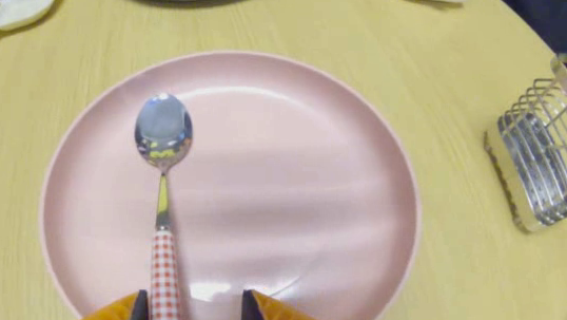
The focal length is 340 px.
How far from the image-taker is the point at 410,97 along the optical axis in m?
0.255

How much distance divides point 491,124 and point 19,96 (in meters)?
0.398

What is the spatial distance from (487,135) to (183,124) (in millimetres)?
237

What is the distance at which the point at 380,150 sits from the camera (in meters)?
0.201

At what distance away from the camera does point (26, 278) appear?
0.453ft

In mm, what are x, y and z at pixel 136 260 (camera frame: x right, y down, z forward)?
(-70, 58, 149)

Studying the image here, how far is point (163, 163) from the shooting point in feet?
0.598

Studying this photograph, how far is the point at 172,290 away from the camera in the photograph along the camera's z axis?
5.27 inches

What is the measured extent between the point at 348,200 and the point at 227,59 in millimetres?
124

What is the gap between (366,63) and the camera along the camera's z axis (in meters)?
0.270

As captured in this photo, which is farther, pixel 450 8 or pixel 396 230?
pixel 450 8

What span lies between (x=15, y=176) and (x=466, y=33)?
47.6cm

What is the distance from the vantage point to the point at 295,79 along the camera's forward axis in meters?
0.219

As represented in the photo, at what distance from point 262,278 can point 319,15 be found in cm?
27.2

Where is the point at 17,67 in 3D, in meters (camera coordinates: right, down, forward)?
(-0.227, -0.096, 0.219)

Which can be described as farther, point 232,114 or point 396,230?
point 232,114

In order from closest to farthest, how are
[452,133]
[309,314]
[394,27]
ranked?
[309,314] → [452,133] → [394,27]

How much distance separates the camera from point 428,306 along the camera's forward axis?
161 mm

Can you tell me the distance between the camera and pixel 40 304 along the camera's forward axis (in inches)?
5.21

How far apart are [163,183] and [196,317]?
0.084 metres

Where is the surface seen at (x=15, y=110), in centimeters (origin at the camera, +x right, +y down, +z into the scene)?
(-20.0, -4.4, 19.6)

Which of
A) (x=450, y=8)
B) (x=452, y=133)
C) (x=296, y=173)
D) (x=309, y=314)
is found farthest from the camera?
(x=450, y=8)

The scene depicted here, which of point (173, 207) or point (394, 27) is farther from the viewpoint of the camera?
point (394, 27)
